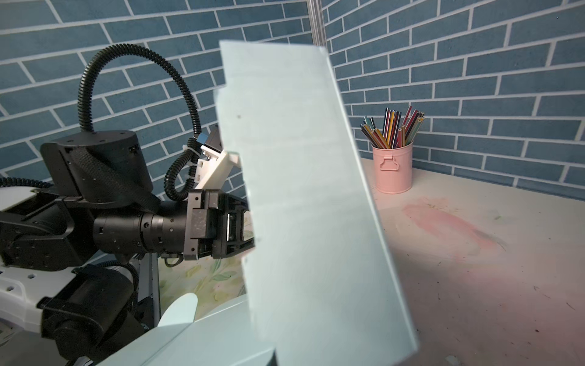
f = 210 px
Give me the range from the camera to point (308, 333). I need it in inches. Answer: ~2.4 inches
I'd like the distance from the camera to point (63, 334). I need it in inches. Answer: ~9.8 inches
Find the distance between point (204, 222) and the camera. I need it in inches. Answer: ~8.1 inches
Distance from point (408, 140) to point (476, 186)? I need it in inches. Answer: ~7.5 inches
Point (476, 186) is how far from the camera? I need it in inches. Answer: ~19.2 inches
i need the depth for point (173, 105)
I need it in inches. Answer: ~21.9 inches
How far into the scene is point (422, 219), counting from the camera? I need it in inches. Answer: ~17.4 inches
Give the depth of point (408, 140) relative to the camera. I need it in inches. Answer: ~19.2 inches
